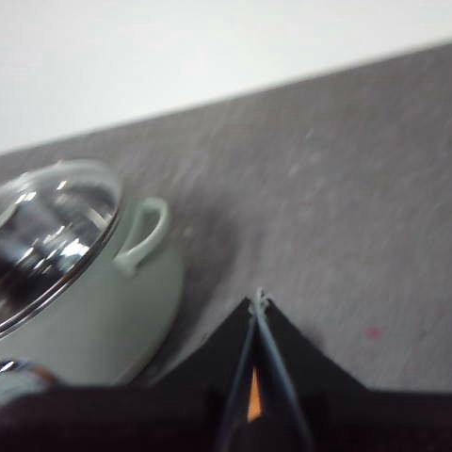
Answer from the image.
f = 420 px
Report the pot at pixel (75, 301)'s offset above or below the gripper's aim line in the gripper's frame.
9.9 centimetres down
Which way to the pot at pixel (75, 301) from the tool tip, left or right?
Left
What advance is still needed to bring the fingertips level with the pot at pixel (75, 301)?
16.5 centimetres
